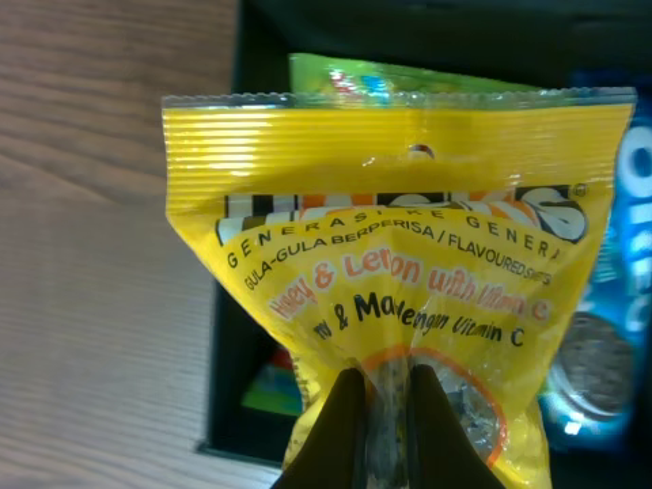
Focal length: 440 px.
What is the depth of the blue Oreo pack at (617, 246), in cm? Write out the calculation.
Real size ≈ 16.5 cm
Edge pixels: (595, 449), (637, 79)
Size in the image = √((637 − 595)² + (449 − 79)²) = 372 px
Distance from the camera = focal length × real size / size in the image = 440 × 16.5 / 372 = 19.5 cm
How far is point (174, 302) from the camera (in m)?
0.26
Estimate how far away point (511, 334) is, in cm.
10.0
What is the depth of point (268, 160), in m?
0.10
